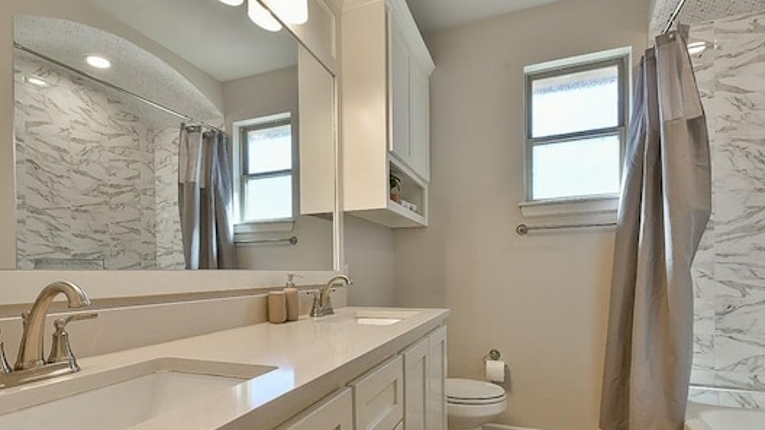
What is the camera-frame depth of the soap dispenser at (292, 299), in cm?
151.3
